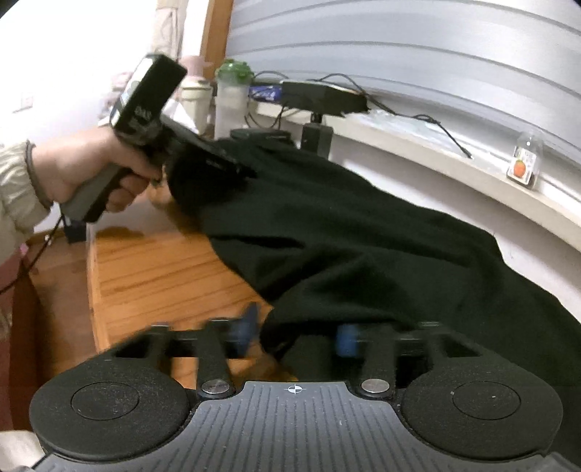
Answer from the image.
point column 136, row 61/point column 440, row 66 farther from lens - point column 136, row 61
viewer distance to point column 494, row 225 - 13.0 inches
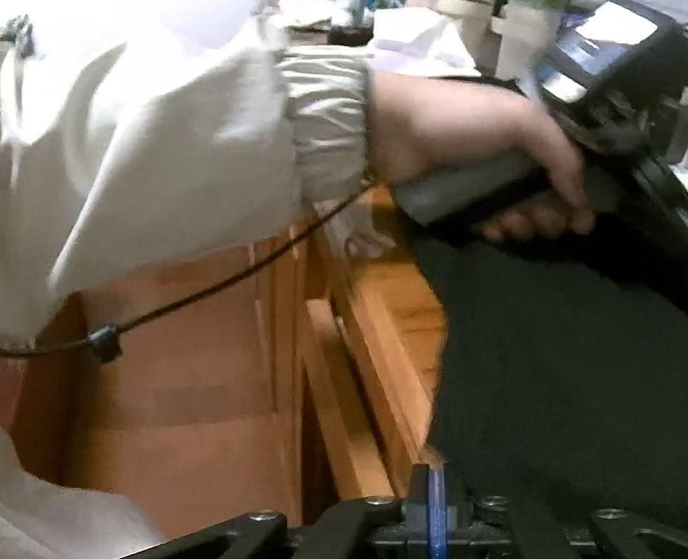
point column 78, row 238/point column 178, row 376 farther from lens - point column 178, row 376
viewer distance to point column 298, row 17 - 47.9 inches
